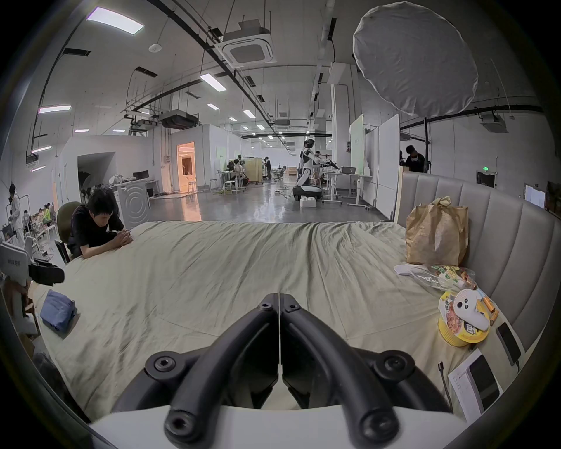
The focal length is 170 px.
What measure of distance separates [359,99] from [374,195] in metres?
4.162

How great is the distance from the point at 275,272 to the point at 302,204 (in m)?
3.009

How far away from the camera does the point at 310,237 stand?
2.607 ft

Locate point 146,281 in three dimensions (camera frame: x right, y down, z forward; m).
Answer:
(-0.466, 0.197, 0.429)

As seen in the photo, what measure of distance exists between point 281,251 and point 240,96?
738.2 centimetres

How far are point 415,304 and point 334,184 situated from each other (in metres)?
4.051

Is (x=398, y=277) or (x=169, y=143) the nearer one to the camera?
(x=398, y=277)

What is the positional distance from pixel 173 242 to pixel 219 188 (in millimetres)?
6032

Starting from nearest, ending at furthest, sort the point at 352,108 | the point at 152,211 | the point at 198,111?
the point at 152,211
the point at 352,108
the point at 198,111

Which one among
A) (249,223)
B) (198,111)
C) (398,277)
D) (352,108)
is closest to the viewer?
(398,277)

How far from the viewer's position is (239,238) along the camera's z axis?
795 millimetres

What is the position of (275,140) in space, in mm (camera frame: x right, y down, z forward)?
(-209, -3692, 6649)

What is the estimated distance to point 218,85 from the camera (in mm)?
3348

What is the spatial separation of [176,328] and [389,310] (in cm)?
53.2

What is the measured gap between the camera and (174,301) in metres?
0.373

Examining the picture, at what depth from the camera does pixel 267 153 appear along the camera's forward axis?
6839 millimetres

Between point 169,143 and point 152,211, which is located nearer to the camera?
point 152,211

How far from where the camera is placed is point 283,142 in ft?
21.475

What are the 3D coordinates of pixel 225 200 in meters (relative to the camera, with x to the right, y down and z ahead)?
(-1.619, -0.724, 4.653)

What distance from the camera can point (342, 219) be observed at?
8.962ft

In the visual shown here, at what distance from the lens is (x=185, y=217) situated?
3.255 metres

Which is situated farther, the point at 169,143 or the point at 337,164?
the point at 169,143

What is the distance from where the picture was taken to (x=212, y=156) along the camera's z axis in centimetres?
625.4
